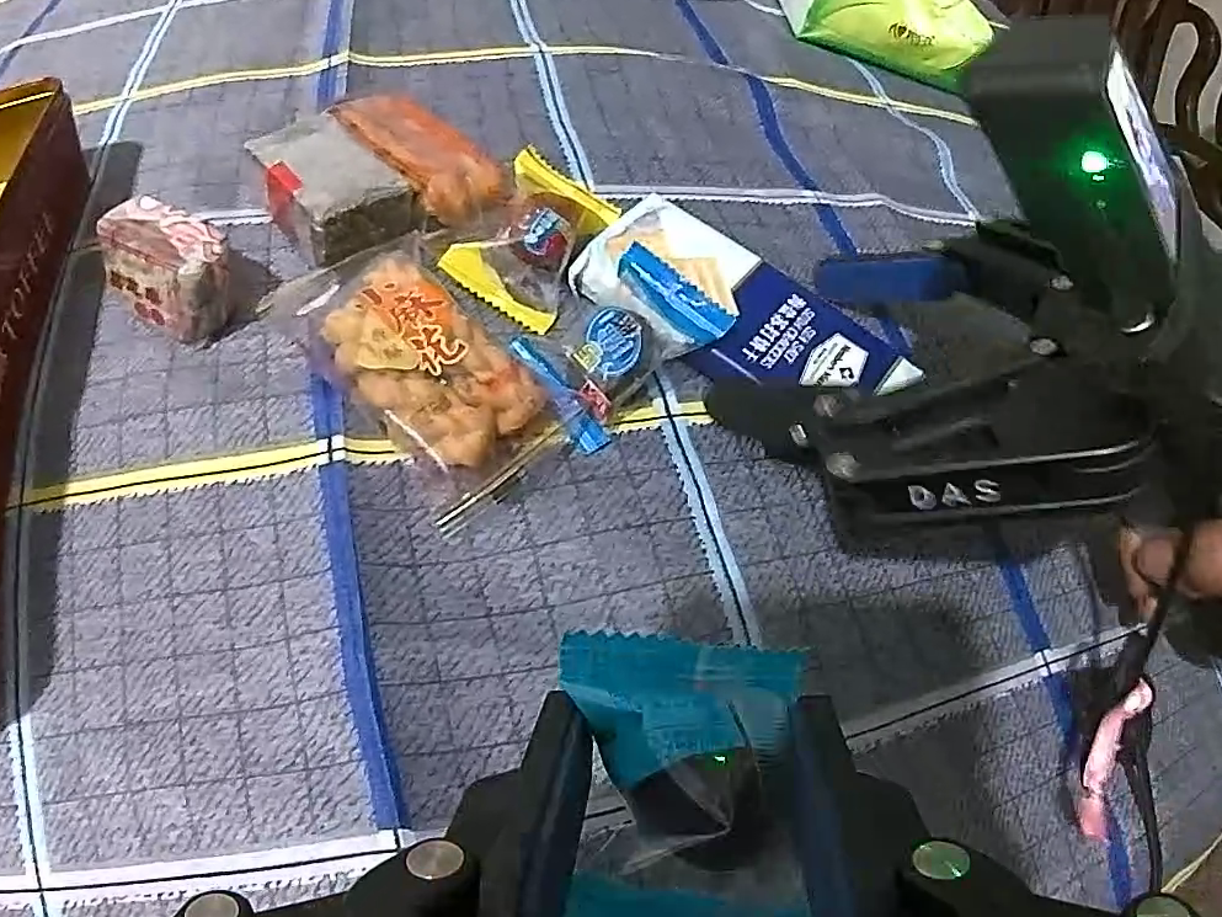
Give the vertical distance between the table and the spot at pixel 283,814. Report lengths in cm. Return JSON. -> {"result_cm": 0.0}
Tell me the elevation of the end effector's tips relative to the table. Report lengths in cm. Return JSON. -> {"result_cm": 5.8}
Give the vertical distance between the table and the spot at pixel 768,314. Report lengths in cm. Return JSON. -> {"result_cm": 1.6}
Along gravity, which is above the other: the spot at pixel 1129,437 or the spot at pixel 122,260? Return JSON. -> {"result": "spot at pixel 1129,437"}
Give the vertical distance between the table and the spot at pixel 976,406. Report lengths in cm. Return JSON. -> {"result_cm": 6.8}
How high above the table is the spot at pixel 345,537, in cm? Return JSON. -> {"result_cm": 0.0}
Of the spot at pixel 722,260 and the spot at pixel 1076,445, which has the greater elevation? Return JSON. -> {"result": "spot at pixel 1076,445"}
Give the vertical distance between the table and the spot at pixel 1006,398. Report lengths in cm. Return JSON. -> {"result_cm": 7.3}
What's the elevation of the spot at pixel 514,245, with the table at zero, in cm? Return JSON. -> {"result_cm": 1.9}
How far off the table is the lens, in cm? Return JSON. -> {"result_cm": 18.5}
